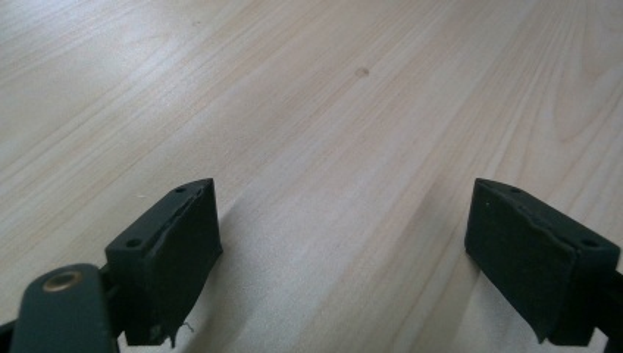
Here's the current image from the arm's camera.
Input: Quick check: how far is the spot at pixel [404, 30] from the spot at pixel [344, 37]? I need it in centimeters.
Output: Roughly 3.0 cm in a straight line.
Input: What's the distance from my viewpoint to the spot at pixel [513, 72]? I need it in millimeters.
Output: Close to 139 mm.
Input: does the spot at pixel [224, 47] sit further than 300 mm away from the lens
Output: nope
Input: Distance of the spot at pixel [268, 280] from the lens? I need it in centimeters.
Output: Looks like 10.0 cm.
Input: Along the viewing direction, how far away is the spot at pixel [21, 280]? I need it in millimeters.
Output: About 101 mm from the camera.
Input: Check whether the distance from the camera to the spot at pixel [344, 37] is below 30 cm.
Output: yep
